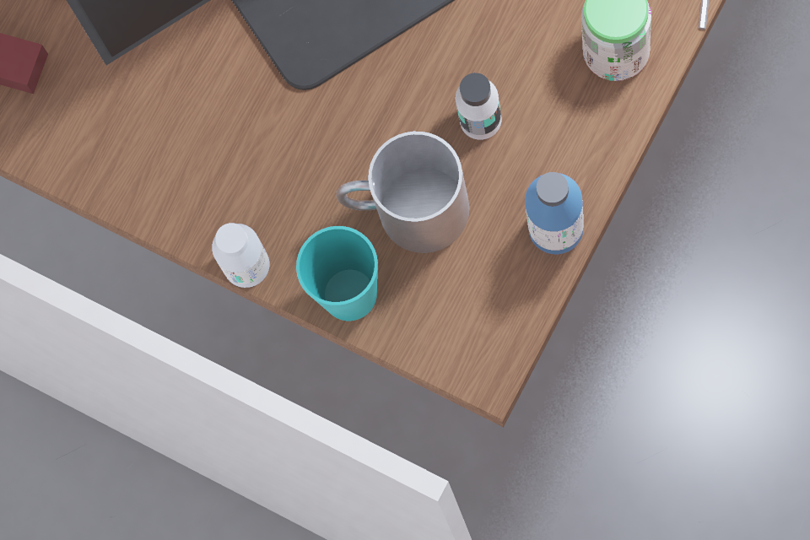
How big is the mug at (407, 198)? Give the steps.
True size ≈ 10.8 cm
Edges: (385, 230), (448, 143)
Size in pixels = √((448 - 385)² + (230 - 143)²) = 107 px
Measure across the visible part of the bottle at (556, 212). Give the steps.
True size ≈ 5.3 cm
Edges: (526, 214), (582, 211)
Size in pixels = √((582 - 526)² + (214 - 211)²) = 56 px
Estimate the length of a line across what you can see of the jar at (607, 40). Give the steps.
True size ≈ 6.5 cm
Edges: (582, 40), (650, 40)
Size in pixels = 650 - 582 = 68 px
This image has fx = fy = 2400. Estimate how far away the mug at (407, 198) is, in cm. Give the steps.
Distance = focal length × true size / size in pixels = 2400 × 10.8 / 107 = 242.2 cm
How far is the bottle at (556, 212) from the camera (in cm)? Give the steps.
Distance = focal length × true size / size in pixels = 2400 × 5.3 / 56 = 227.1 cm
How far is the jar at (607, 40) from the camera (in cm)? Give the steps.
Distance = focal length × true size / size in pixels = 2400 × 6.5 / 68 = 229.4 cm
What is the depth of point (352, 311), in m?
2.314
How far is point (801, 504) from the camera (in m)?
3.038
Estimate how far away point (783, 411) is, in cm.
307.1
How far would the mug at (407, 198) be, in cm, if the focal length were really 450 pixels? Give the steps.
Distance = focal length × true size / size in pixels = 450 × 10.8 / 107 = 45.4 cm
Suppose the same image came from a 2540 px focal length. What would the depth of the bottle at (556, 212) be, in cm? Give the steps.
Distance = focal length × true size / size in pixels = 2540 × 5.3 / 56 = 240.4 cm
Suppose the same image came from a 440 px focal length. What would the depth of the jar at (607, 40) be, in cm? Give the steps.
Distance = focal length × true size / size in pixels = 440 × 6.5 / 68 = 42.1 cm
